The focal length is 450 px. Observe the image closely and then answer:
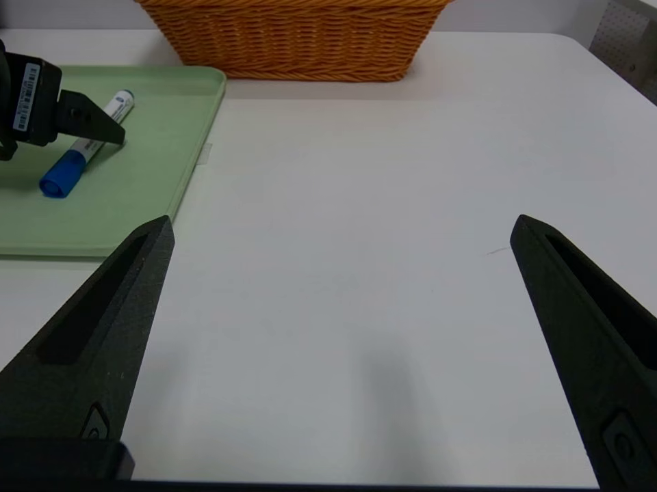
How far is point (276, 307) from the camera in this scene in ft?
0.765

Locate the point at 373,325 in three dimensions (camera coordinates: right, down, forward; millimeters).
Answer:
(22, 41, 227)

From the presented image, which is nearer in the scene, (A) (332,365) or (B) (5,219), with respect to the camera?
(A) (332,365)

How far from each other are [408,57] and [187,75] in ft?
0.701

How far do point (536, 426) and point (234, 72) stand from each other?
397 millimetres

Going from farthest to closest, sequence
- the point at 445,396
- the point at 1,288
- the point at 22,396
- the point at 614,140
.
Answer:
1. the point at 614,140
2. the point at 1,288
3. the point at 445,396
4. the point at 22,396

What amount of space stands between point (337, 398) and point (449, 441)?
49 mm

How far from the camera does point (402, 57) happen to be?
0.423 meters

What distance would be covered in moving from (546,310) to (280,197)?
0.220 m

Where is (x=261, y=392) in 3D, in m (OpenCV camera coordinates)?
(-0.030, 0.066, 0.198)

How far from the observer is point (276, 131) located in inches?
14.48

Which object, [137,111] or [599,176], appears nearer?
[599,176]

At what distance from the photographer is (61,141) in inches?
13.55

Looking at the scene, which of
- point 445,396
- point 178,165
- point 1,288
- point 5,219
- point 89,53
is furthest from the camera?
point 89,53

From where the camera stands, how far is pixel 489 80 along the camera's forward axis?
45.3 cm

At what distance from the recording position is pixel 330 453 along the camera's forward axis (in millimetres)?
180

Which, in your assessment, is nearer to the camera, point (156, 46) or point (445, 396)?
point (445, 396)

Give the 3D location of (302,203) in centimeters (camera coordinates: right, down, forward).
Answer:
(-1.8, -2.8, 29.9)

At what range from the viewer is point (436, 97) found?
42.2 cm

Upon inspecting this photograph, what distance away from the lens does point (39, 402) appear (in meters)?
0.063

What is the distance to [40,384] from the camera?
0.215 feet

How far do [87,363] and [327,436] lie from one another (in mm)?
135

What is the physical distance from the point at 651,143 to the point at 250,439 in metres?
0.384
